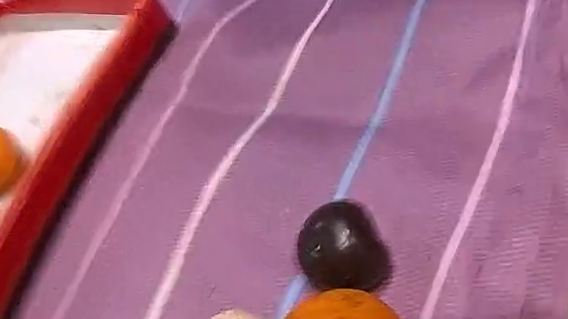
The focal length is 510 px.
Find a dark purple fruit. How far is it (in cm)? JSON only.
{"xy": [341, 253], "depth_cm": 14.0}
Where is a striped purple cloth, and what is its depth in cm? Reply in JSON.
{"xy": [549, 28], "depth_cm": 17.5}
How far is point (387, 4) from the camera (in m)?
0.204
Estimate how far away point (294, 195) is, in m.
0.172
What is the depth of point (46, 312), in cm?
17.8
